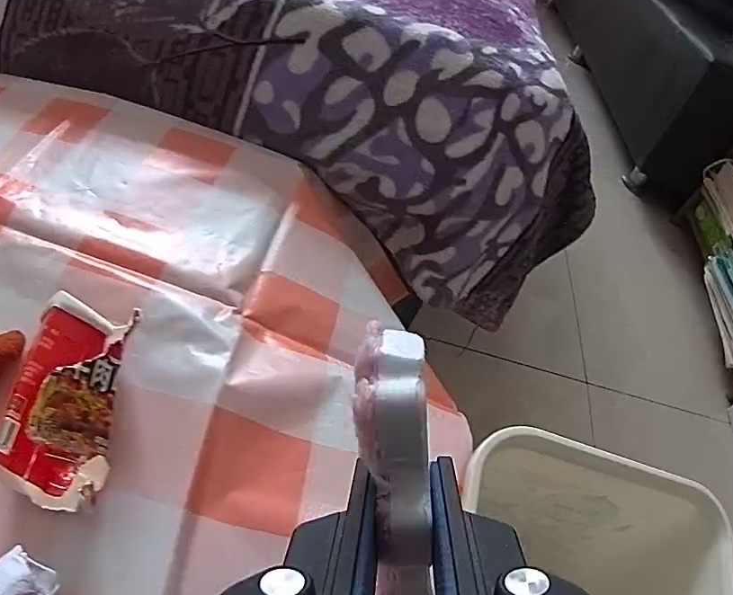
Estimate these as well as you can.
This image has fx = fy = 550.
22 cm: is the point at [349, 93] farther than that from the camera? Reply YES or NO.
YES
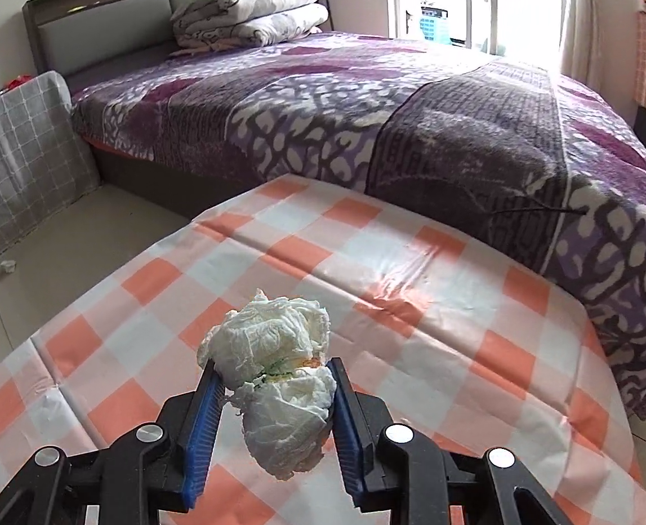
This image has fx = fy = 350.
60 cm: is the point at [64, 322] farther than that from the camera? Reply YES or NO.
NO
